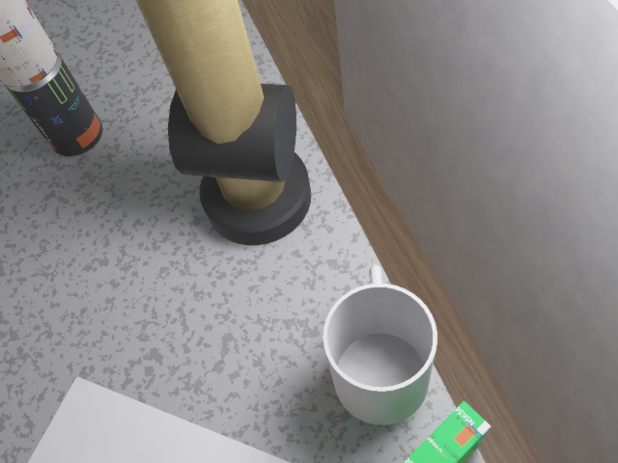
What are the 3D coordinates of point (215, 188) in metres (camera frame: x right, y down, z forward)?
(-0.099, -0.046, 0.667)

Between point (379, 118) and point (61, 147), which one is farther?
point (379, 118)

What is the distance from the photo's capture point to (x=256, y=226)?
638 millimetres

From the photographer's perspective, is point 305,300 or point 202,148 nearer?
point 202,148

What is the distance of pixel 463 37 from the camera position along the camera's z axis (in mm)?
865

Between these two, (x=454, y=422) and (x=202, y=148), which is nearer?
(x=454, y=422)

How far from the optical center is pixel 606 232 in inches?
28.05

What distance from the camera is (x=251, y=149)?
1.795ft

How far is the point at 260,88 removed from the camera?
53.4 cm

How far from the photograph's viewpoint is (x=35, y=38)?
0.620 m

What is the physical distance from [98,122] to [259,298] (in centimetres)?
31.1

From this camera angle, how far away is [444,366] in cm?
136.5

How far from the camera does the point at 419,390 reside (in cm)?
50.4

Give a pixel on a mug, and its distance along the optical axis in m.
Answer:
(380, 351), 0.590 m

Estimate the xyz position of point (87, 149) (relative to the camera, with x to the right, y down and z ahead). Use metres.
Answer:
(-0.266, -0.098, 0.751)

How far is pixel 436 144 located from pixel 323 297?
1.936 ft

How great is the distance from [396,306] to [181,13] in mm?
287

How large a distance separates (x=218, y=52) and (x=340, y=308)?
0.221 m
